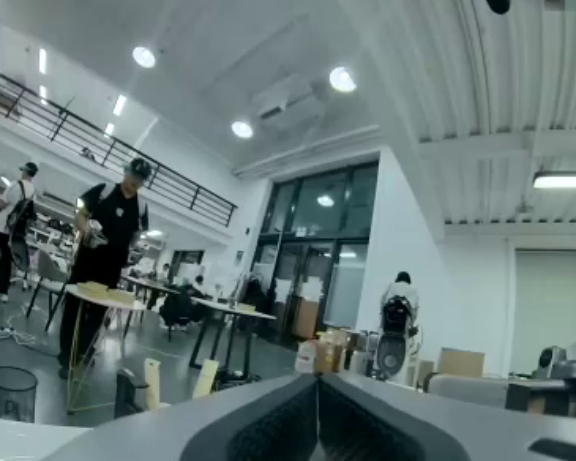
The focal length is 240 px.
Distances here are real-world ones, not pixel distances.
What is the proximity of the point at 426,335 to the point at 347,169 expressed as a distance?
4090 millimetres

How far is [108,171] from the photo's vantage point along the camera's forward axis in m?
4.947

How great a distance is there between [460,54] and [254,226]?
19.427 feet

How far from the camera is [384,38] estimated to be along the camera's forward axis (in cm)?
130.7

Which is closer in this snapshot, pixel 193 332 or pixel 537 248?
pixel 537 248

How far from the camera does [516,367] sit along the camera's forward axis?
2.020 metres

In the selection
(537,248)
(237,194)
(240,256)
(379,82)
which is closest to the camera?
(379,82)

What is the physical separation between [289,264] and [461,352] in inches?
158.30

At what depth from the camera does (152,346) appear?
265.0 cm

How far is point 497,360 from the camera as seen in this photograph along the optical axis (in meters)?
2.218

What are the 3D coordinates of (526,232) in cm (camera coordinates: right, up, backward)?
(345.7, 4.8, -250.7)

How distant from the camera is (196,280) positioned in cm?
618.8

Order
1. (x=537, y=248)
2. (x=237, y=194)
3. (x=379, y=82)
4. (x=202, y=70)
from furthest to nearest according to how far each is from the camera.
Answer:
1. (x=237, y=194)
2. (x=202, y=70)
3. (x=537, y=248)
4. (x=379, y=82)

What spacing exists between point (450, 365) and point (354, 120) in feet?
17.178

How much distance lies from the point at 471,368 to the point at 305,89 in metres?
5.914

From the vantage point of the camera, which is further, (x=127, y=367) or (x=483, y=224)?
(x=483, y=224)

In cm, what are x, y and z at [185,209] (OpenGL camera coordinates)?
(-276.8, 59.7, -631.0)

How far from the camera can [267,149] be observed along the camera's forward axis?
22.470ft

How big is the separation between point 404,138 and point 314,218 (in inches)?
156.35

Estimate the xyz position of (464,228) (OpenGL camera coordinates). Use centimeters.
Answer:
(274.7, 8.7, -314.4)

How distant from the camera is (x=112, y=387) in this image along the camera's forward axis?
1.330 meters

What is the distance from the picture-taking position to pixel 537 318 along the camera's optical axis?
2094mm
